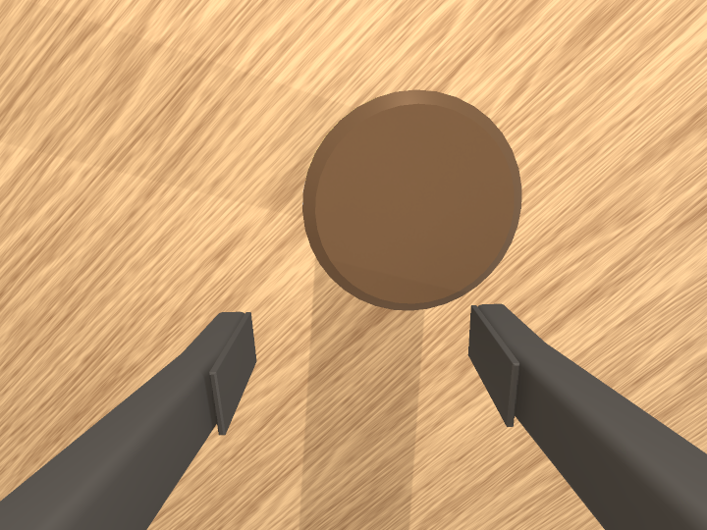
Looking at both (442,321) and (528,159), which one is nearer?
(528,159)

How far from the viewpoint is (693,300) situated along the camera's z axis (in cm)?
26.3

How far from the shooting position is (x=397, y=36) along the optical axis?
0.215 m

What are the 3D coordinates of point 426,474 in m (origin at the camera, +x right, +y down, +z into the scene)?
(0.053, 0.152, 0.295)

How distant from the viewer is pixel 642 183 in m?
0.241

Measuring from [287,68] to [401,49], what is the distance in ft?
0.202

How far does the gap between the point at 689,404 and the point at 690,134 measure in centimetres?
18.6

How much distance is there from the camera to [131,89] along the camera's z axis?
8.56 inches

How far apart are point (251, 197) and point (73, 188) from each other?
10.1 cm

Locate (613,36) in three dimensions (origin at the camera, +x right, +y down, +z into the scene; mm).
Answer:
(140, -123, 218)

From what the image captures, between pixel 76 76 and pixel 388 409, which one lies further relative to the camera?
pixel 388 409

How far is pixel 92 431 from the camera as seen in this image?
0.073 metres

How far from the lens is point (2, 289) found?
0.806 ft

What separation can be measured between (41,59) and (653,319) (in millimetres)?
391

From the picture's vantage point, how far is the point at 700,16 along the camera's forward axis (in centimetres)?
21.7

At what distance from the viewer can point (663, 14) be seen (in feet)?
0.708

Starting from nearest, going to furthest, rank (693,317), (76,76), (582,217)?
(76,76)
(582,217)
(693,317)
